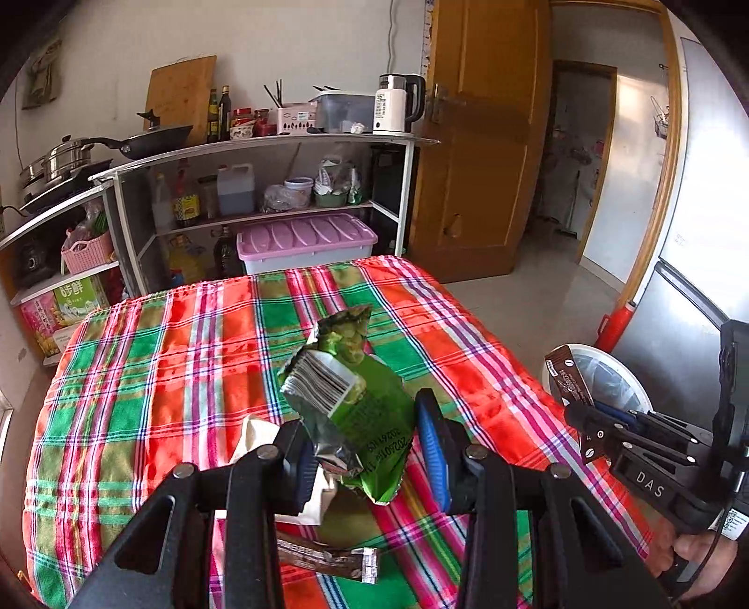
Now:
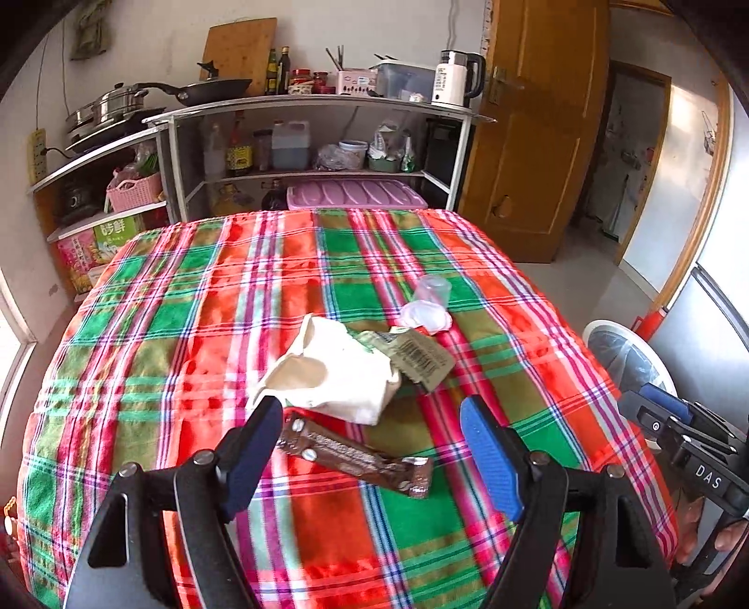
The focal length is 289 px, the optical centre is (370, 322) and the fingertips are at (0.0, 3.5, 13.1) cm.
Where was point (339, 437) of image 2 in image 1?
[290, 538]
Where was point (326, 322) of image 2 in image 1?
[264, 423]
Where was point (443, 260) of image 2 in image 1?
[386, 320]
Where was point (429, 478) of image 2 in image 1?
[378, 563]
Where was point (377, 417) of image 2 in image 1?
[320, 519]
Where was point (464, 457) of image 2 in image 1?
[413, 539]
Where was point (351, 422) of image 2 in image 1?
[300, 524]
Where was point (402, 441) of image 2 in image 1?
[350, 533]
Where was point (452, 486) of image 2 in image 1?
[403, 568]
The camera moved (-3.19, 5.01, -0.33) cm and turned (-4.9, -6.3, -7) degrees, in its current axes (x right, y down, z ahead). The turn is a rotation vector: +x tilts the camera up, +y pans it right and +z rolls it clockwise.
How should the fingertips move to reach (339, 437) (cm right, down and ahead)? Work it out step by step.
In image 1: (290, 538)
Lens distortion: too large to triangulate
Estimated depth ≈ 16.1 cm
Right of the camera ≈ -1.8 cm
Down from the camera ≈ 6.8 cm
Offset = (right, down, depth) − fingertips = (-1.8, 6.8, 16.1) − (0.0, 3.5, 13.1) = (-1.8, 3.3, 3.0) cm
Between the fingers? no
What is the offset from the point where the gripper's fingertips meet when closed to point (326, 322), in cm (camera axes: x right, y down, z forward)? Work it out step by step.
In image 1: (264, 423)
Lens distortion: too large to triangulate
Estimated depth ≈ 21.2 cm
Right of the camera = (x − centre x) × depth ÷ focal length = (326 − 370) × 21.2 ÷ 289 = -3.2 cm
Down from the camera = (y − centre y) × depth ÷ focal length = (322 − 322) × 21.2 ÷ 289 = 0.0 cm
Offset = (right, down, depth) − fingertips = (-3.2, 0.0, 21.2) − (0.0, 3.5, 13.1) = (-3.2, -3.5, 8.1) cm
Between the fingers? no
